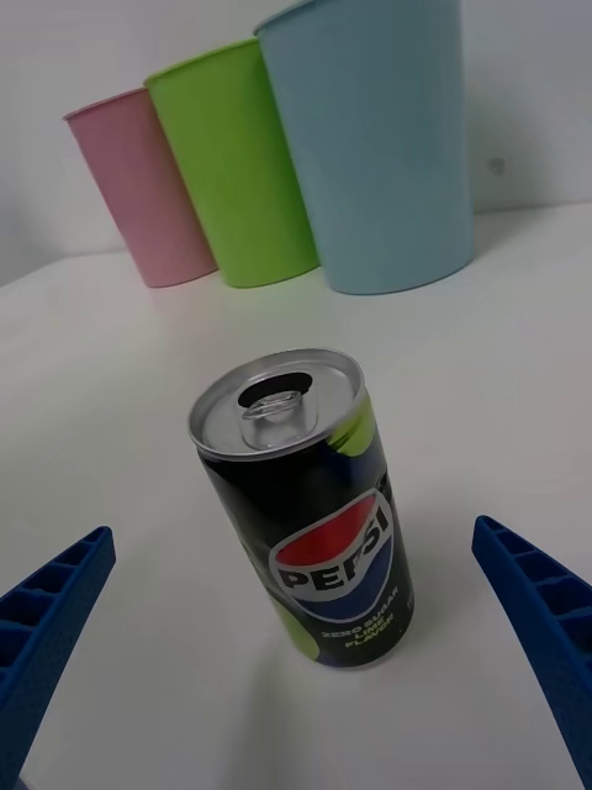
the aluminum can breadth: 2.0 inches
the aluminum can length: 4.4 inches
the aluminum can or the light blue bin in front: The aluminum can
